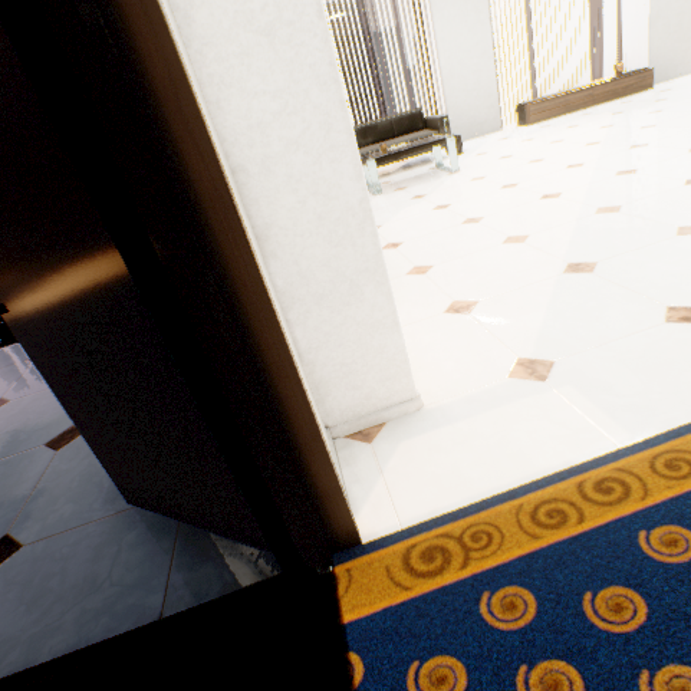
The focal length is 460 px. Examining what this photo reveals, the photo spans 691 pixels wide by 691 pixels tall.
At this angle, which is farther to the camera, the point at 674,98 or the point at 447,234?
the point at 674,98

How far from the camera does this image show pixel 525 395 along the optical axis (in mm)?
1794

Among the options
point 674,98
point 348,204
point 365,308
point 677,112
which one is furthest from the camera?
point 674,98

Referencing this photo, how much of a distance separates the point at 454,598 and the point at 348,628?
284 mm

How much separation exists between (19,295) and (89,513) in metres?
0.99

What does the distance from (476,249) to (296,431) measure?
256cm

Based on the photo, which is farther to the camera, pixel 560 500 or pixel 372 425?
pixel 372 425

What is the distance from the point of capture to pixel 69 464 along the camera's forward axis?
7.47 feet

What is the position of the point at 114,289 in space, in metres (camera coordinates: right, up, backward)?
(-0.54, 0.13, -1.10)

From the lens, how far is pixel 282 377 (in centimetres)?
113

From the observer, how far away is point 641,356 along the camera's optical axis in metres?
1.80

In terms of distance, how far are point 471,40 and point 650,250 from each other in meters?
6.80

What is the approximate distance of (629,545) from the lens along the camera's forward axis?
1173 mm

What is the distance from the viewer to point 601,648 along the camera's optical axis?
1.00 m

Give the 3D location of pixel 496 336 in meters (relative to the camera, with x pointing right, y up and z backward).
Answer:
(0.74, 0.04, -2.22)

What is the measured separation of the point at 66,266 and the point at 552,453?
152 cm

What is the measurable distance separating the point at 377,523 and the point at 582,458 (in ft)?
2.27

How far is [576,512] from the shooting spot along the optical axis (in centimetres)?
130

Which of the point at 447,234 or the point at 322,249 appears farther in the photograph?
the point at 447,234

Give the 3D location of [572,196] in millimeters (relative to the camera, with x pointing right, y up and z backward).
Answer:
(1953, 1283, -3811)

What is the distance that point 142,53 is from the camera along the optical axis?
0.81m

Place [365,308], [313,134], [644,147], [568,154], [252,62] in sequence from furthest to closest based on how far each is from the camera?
[568,154], [644,147], [365,308], [313,134], [252,62]

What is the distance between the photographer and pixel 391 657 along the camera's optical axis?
112cm
